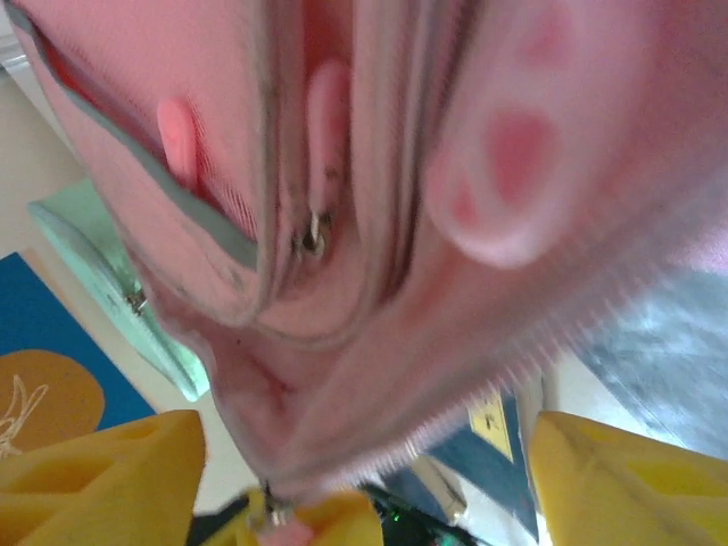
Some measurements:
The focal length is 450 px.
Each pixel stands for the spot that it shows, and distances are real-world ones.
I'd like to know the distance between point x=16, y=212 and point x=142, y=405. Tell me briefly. Just about 32.3 cm.
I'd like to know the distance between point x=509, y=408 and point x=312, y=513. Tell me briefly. Just about 12.0 cm.
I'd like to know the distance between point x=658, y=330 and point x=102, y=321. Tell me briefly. Just about 69.8 cm.
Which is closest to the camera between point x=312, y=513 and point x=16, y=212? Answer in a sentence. Point x=312, y=513 is in front.
